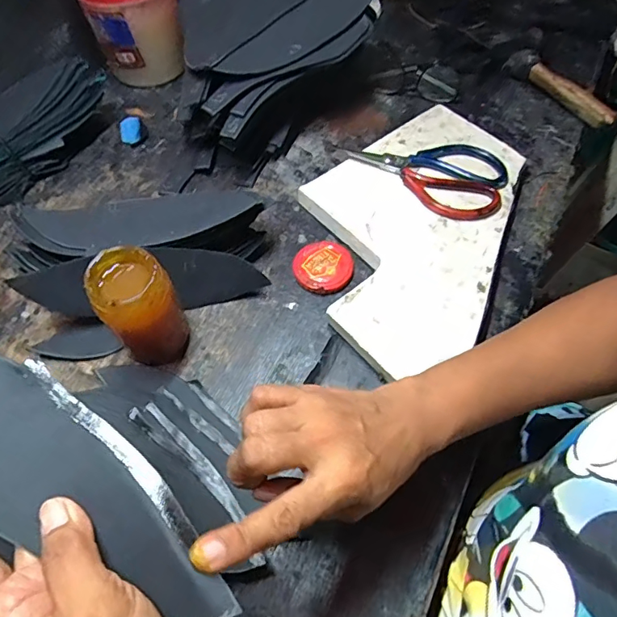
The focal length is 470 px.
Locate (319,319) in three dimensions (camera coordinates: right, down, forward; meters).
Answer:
(0.010, 0.010, 0.455)

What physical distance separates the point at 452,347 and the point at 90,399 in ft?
1.024

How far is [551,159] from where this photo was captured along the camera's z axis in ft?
1.813

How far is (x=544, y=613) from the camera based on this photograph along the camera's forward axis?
22.9 centimetres

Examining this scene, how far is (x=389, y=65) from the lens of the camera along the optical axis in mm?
633

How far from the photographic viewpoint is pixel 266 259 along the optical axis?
1.624ft

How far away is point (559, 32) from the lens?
67.1cm

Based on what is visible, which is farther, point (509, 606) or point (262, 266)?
point (262, 266)

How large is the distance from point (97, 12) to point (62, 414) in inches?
20.74

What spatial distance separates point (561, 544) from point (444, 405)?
0.314 ft

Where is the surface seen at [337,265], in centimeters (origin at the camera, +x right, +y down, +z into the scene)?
(3.0, -4.3, 47.6)

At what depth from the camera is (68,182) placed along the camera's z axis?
0.558 m

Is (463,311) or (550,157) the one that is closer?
(463,311)

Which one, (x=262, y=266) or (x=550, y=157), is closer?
(x=262, y=266)

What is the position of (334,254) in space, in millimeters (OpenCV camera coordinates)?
(27, -55, 480)

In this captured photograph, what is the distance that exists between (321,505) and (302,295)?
0.256 metres

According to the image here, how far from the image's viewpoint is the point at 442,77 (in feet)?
2.022

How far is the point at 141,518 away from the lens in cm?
22.2

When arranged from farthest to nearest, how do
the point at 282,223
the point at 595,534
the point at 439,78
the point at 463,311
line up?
1. the point at 439,78
2. the point at 282,223
3. the point at 463,311
4. the point at 595,534

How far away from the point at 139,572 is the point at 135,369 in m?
0.236

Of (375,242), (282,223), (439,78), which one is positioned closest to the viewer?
(375,242)

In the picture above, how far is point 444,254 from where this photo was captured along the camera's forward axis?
461 millimetres

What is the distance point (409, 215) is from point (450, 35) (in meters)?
0.356
